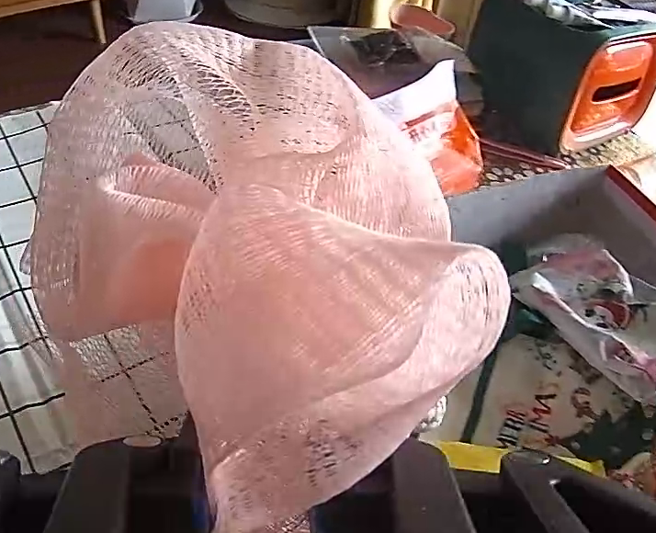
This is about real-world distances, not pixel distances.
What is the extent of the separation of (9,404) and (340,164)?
0.338 meters

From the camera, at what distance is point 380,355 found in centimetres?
9.0

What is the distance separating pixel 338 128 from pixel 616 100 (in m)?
0.631

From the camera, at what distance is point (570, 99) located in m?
0.588

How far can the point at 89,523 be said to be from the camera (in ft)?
0.240

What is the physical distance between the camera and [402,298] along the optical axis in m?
0.094

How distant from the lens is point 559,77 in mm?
590

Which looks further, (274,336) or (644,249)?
(644,249)

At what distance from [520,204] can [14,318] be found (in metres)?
0.341

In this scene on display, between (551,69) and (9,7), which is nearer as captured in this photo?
(551,69)

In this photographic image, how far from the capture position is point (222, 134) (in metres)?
0.111

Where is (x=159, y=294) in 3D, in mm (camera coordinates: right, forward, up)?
(-27, 109, -5)

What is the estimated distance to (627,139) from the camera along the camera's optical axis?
0.734m

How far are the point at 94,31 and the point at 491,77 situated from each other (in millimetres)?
1345

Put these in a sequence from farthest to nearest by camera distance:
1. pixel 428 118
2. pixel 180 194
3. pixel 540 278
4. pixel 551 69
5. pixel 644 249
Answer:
pixel 551 69 > pixel 428 118 > pixel 644 249 > pixel 540 278 > pixel 180 194

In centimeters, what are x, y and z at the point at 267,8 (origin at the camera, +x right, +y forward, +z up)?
(-16.1, 184.6, 72.7)

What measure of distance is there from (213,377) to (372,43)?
603 millimetres

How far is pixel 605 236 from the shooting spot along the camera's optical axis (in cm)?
47.9

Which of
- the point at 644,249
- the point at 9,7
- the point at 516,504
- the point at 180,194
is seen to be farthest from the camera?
the point at 9,7

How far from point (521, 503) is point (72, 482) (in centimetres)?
5.9

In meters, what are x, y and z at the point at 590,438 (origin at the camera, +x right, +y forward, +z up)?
(0.144, 0.347, -0.093)

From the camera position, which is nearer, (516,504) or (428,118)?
(516,504)

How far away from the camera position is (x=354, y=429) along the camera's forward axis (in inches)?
3.51
